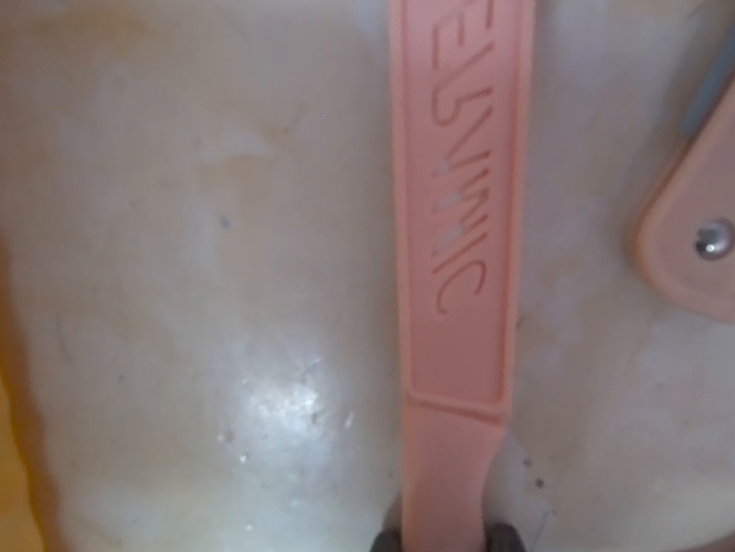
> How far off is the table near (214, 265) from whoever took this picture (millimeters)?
84
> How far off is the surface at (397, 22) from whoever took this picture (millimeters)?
67
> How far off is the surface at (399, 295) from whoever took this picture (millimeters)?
76
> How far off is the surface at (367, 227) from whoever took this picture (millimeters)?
78
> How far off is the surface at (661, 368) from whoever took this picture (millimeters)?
76
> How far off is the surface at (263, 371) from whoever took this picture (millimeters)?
88
